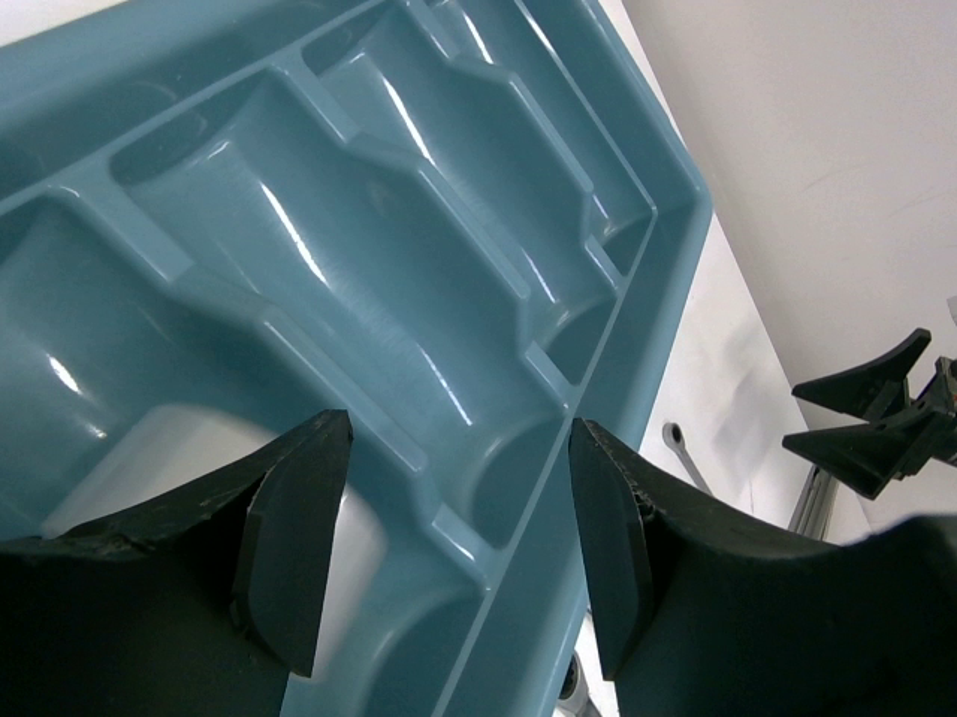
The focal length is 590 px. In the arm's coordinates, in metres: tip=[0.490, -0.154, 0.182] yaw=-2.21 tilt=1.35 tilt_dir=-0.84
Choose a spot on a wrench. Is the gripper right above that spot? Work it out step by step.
Wrench: pixel (673, 433)
Going straight down, the gripper lands at: (232, 502)
Offset right in the image ≈ 0.391 m
Offset up in the image ≈ 0.109 m
Image right, in the arm's axes = (cos(yaw), sin(yaw)) = (cos(-2.21), sin(-2.21)) = (-0.597, -0.803)
Image up, in the arm's axes = (-sin(yaw), cos(yaw)) = (0.803, -0.597)
Move = offset right · image right + offset up · image up = 0.391 · (-0.597, -0.803) + 0.109 · (0.803, -0.597) = (-0.146, -0.379) m
New position = tip + move = (0.490, -0.154) + (-0.146, -0.379) = (0.344, -0.533) m
Length of the move = √((-0.146)² + (-0.379)²) = 0.406 m
Lined up (within 0.02 m)? 0.406 ≥ 0.02, so no
